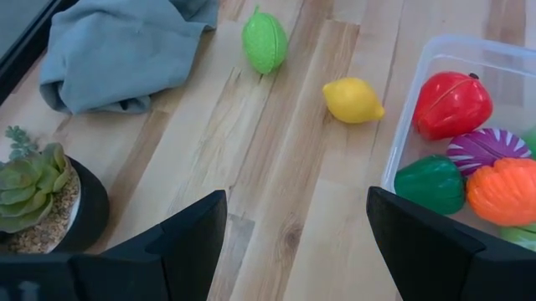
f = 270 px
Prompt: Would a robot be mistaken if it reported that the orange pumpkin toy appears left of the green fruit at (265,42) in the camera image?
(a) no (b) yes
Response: b

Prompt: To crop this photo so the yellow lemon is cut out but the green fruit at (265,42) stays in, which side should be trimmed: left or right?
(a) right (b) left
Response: a

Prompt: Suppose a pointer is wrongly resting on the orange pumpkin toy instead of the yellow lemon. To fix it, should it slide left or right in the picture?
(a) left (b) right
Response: a

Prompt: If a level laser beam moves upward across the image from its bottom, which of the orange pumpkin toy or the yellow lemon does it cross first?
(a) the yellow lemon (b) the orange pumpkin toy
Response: b

